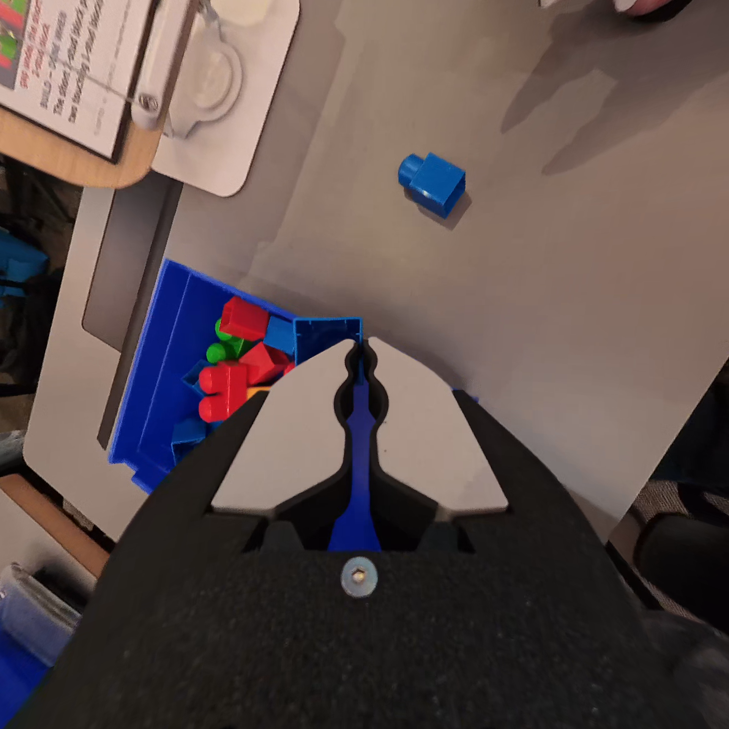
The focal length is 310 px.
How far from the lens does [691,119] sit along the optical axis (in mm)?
235

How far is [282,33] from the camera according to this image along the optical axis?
1.089 ft

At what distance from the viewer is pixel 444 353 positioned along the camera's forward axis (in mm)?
301

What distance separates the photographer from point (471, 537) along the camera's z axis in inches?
2.29

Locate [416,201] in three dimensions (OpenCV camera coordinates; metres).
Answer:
(0.051, -0.159, 0.299)

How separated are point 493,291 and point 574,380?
10.4 cm

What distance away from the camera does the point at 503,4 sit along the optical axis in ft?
0.885

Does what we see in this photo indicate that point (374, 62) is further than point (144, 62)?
Yes

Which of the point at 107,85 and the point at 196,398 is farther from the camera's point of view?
the point at 196,398

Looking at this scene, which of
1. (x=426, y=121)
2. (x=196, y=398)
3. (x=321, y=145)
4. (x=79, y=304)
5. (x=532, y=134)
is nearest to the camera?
(x=532, y=134)

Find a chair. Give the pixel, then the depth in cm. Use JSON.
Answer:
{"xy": [686, 552], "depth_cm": 25.7}

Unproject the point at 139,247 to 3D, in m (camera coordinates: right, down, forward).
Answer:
(-0.308, -0.160, 0.418)

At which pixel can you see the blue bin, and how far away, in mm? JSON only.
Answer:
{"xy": [158, 378], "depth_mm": 315}

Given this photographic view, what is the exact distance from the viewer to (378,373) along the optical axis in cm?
10.3

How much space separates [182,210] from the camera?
39.2 centimetres

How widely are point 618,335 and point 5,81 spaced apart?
1.561ft

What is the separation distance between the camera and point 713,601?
0.250 metres

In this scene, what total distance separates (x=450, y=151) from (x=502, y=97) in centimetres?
5.9

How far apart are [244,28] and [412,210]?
29.6 cm

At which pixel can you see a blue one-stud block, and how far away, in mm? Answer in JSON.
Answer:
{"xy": [329, 335], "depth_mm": 141}
